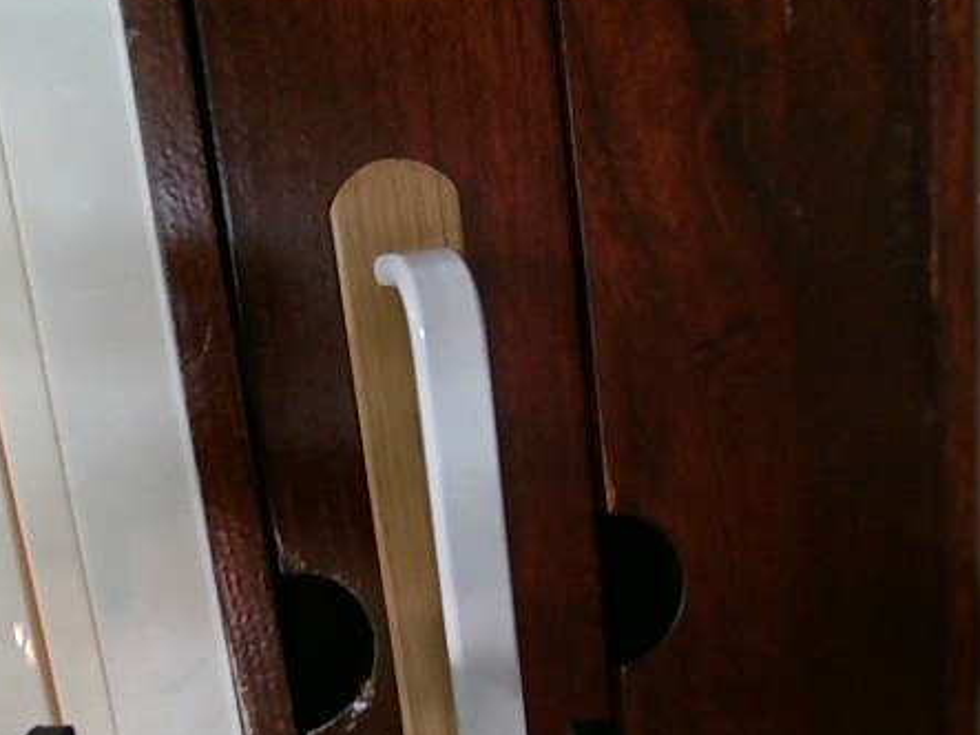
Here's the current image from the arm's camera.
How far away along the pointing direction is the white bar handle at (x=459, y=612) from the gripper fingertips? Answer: Around 0.015 metres
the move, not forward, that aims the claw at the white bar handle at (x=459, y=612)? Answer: Right: 0.029 metres, up: 0.011 metres
